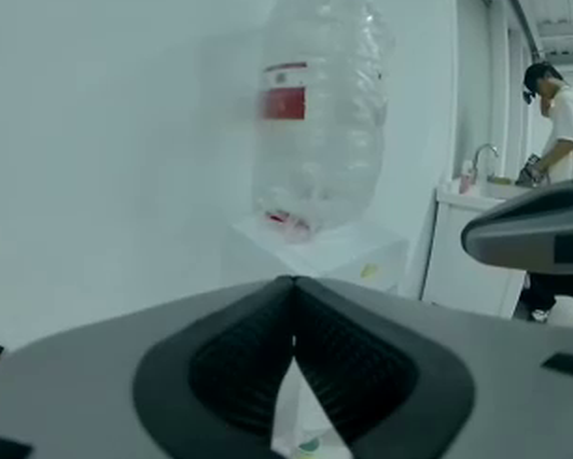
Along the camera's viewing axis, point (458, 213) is 126.6 centimeters out.
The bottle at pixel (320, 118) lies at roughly 44.1 centimeters from the camera.
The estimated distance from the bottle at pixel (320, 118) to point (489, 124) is 278.0 centimeters.
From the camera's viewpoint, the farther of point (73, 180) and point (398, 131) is point (398, 131).
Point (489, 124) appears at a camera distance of 227.6 centimeters.
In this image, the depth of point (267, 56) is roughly 45.1 centimeters.
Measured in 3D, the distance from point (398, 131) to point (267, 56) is 70.2 centimeters.
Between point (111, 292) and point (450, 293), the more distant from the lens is point (450, 293).
